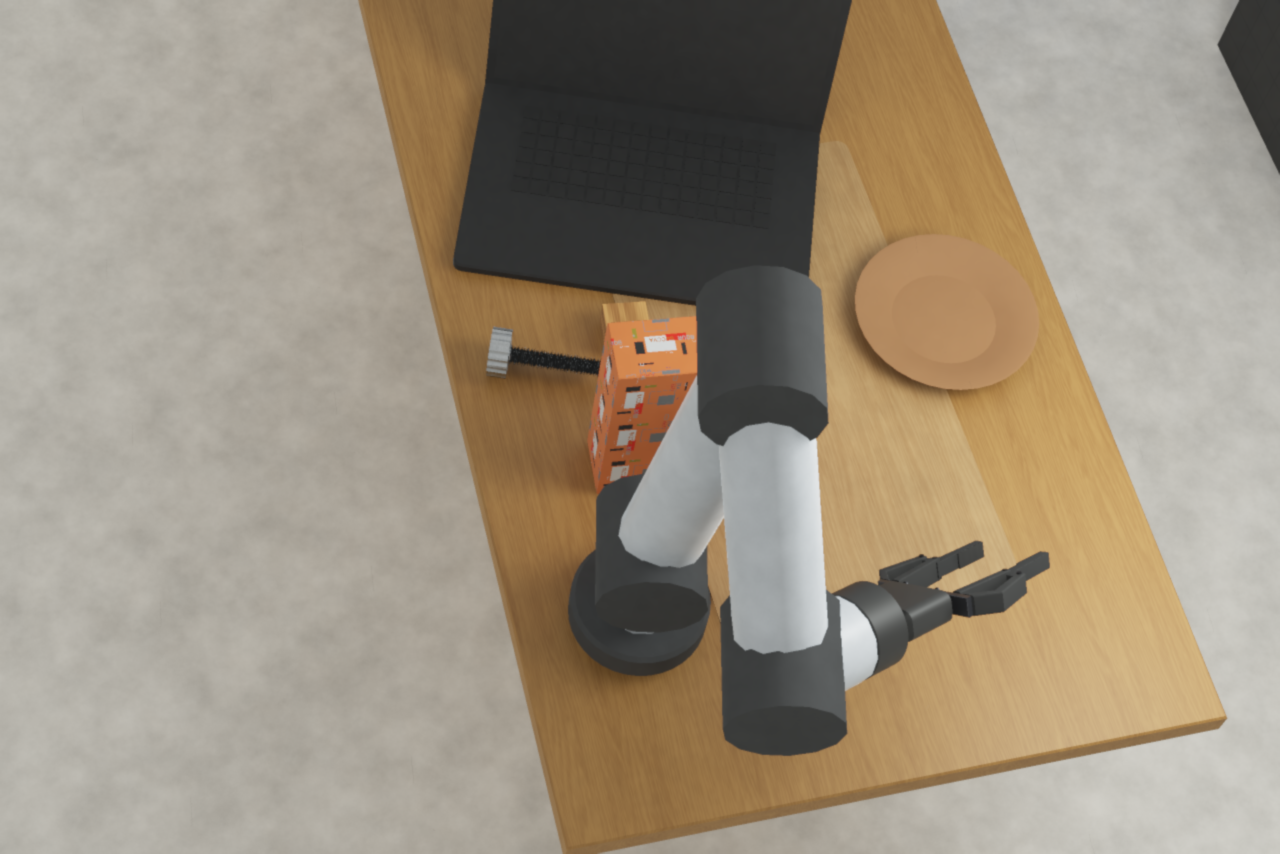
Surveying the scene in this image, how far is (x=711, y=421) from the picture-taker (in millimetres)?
1642

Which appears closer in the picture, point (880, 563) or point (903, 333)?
point (880, 563)

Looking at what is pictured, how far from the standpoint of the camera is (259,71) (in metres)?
3.089

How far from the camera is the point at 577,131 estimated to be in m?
2.295

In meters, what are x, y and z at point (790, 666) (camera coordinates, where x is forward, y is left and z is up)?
(1.696, -0.114, -0.182)

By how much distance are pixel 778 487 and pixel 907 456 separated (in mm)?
513

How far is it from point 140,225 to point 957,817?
1298 millimetres

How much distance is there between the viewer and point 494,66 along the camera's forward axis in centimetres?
230.0

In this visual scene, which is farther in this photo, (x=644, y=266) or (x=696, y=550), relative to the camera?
(x=644, y=266)

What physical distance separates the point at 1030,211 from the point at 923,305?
925mm

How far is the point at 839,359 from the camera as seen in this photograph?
219.9 centimetres

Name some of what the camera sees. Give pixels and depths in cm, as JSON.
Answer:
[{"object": "bolt", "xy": [521, 356], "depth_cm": 212.7}, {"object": "laptop", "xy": [648, 141], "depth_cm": 229.9}]

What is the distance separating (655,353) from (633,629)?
0.241 metres

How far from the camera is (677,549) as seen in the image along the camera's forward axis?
6.061 feet

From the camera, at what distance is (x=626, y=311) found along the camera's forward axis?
2.167 meters

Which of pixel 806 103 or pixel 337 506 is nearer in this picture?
pixel 806 103

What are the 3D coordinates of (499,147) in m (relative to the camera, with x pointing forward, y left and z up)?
(2.274, 0.143, 0.285)

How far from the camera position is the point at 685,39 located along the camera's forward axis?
2257 mm
